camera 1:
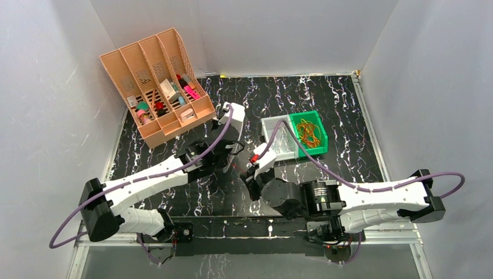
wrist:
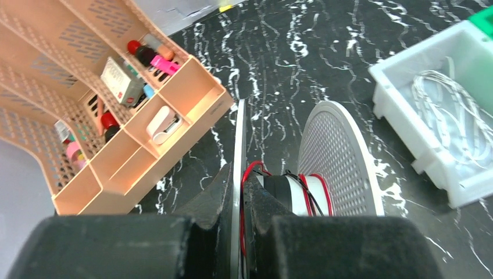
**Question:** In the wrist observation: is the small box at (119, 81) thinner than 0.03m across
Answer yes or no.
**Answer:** no

